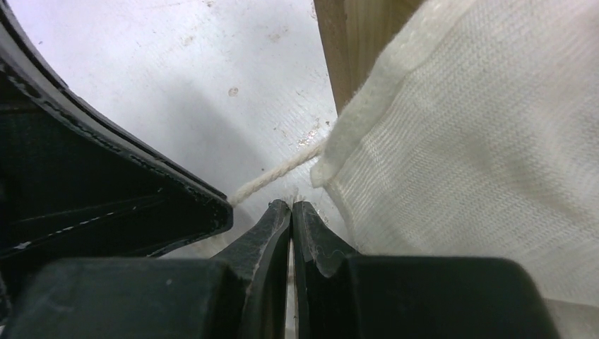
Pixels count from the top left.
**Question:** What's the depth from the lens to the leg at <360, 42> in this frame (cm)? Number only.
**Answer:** 8.1

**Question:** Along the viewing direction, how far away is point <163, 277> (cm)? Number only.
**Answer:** 3.3

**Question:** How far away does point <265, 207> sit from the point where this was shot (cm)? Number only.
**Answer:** 18.0

